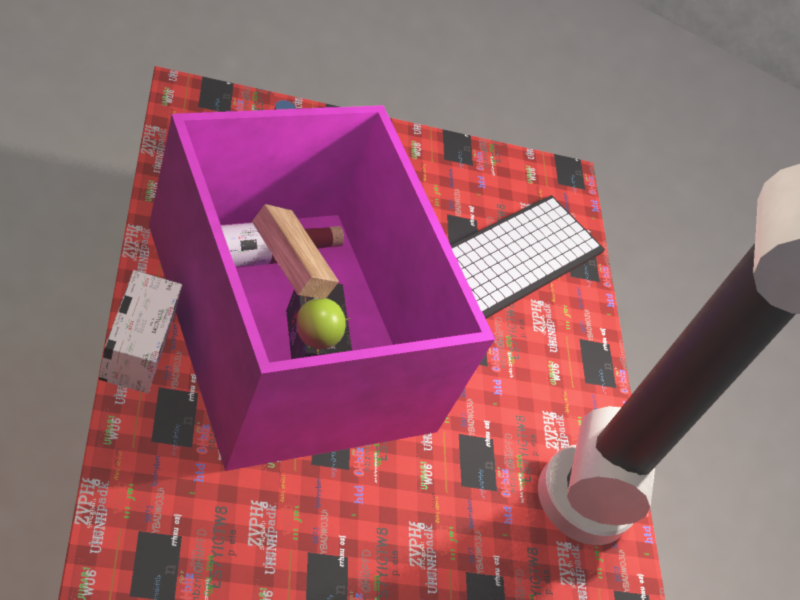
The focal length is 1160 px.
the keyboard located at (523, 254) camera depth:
5.9ft
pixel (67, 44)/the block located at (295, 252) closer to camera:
the block located at (295, 252)
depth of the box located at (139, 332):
4.7ft
